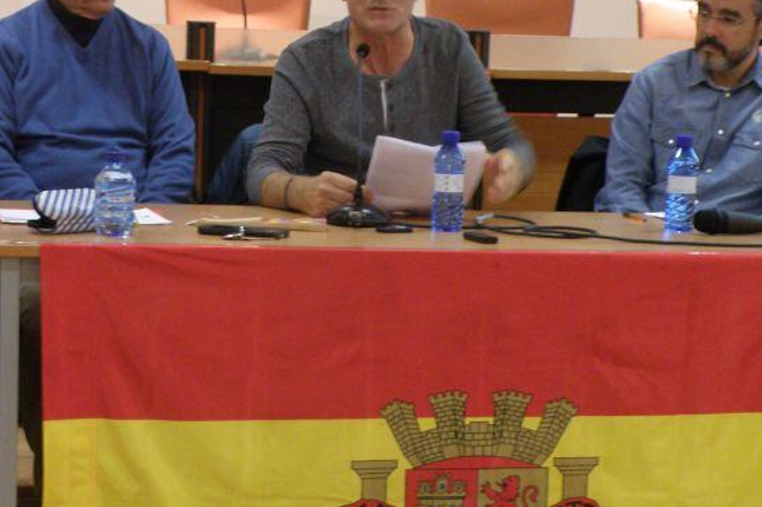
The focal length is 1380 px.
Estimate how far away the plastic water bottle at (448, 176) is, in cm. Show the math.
Endpoints: (454, 130), (445, 234)
Actual size ≈ 17.1 cm
Size in the image = √((454 - 445)² + (234 - 130)²) = 104 px
Depth = focal length × actual size / size in the image = 1380 × 17.1 / 104 = 226.9 cm
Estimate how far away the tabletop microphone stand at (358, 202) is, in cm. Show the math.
Endpoints: (368, 43), (343, 226)
Actual size ≈ 30.9 cm
Size in the image = √((368 - 343)² + (226 - 43)²) = 185 px
Depth = focal length × actual size / size in the image = 1380 × 30.9 / 185 = 230.5 cm
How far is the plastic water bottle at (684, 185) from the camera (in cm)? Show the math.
Endpoints: (685, 133), (679, 234)
Actual size ≈ 18.7 cm
Size in the image = √((685 - 679)² + (234 - 133)²) = 101 px
Depth = focal length × actual size / size in the image = 1380 × 18.7 / 101 = 255.5 cm
